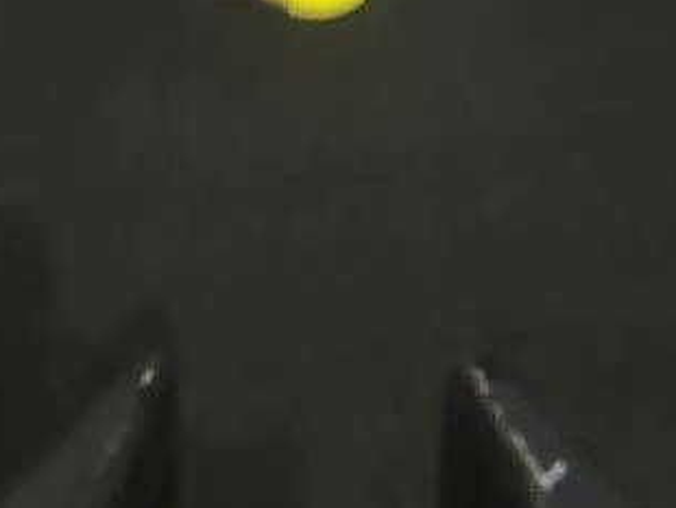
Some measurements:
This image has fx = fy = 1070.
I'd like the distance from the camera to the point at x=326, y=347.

31.0 cm

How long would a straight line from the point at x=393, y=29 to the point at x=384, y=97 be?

2.7 cm

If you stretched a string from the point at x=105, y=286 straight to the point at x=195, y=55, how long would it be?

8.4 cm

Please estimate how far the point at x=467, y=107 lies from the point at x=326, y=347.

9.4 cm

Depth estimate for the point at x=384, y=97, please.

34.5 cm

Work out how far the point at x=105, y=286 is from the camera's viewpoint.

31.0 cm

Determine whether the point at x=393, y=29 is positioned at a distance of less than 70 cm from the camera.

Yes

